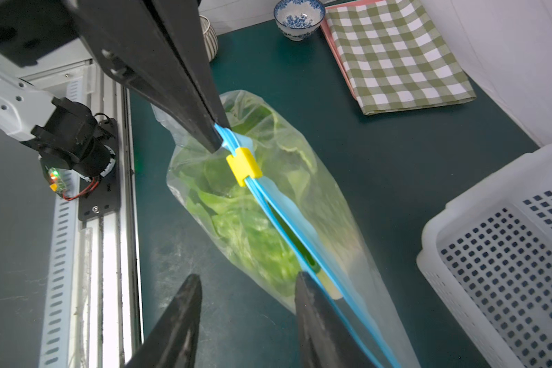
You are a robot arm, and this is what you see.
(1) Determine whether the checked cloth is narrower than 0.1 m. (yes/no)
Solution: no
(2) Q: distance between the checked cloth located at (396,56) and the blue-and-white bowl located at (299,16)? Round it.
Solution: 0.25 m
